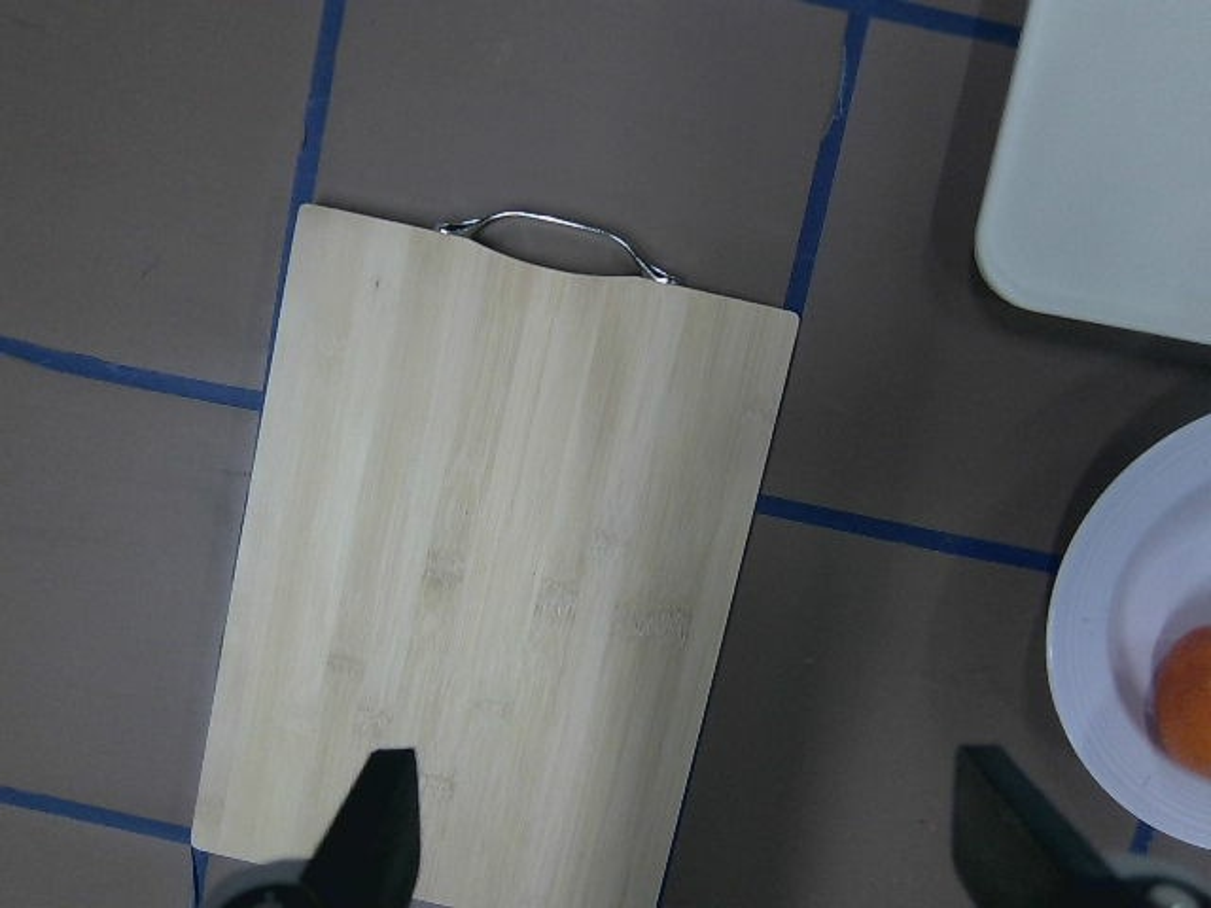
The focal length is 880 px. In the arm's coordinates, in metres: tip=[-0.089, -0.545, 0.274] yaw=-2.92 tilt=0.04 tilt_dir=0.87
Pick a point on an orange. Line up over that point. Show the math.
Orange: at (1183, 680)
Going straight down, the gripper lands at: (652, 507)
Error right in the picture: about 0.255 m
Error up in the picture: about -0.085 m
Picture right, in the arm's axes = (cos(yaw), sin(yaw)) = (cos(-2.92), sin(-2.92)) = (-0.976, -0.220)
Picture up, in the arm's axes = (-sin(yaw), cos(yaw)) = (0.220, -0.976)
Move = error right * picture right + error up * picture up = 0.255 * (-0.976, -0.220) + (-0.085) * (0.220, -0.976) = (-0.268, 0.027) m
New position = tip + move = (-0.089, -0.545) + (-0.268, 0.027) = (-0.357, -0.518) m
Length of the move = sqrt((-0.268)^2 + 0.027^2) = 0.269 m
Lined up before moving (within 0.02 m)? 0.269 >= 0.02, so no
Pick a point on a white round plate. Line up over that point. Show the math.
White round plate: at (1132, 585)
Going straight down, the gripper lands at: (652, 507)
Error right in the picture: about 0.231 m
Error up in the picture: about -0.040 m
Picture right, in the arm's axes = (cos(yaw), sin(yaw)) = (cos(-2.92), sin(-2.92)) = (-0.976, -0.220)
Picture up, in the arm's axes = (-sin(yaw), cos(yaw)) = (0.220, -0.976)
Move = error right * picture right + error up * picture up = 0.231 * (-0.976, -0.220) + (-0.040) * (0.220, -0.976) = (-0.234, -0.012) m
New position = tip + move = (-0.089, -0.545) + (-0.234, -0.012) = (-0.323, -0.557) m
Length of the move = sqrt((-0.234)^2 + (-0.012)^2) = 0.234 m
Lined up before moving (within 0.02 m)? 0.234 >= 0.02, so no
